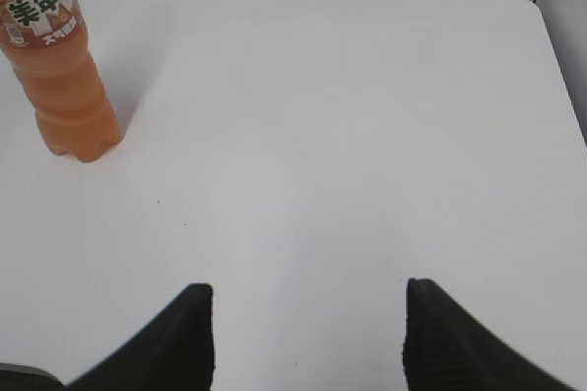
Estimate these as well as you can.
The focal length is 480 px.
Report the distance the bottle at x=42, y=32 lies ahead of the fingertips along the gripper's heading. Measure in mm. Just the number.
252
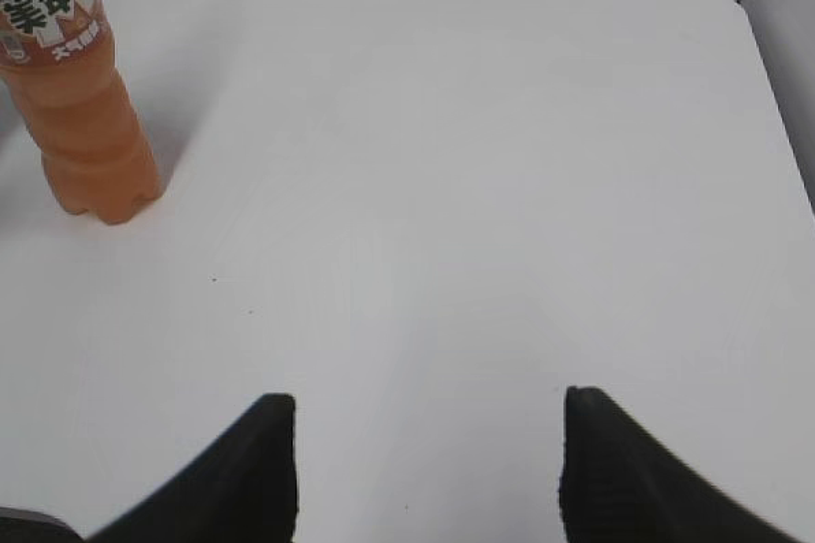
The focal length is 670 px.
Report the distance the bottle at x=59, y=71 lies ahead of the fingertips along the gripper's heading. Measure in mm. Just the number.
258
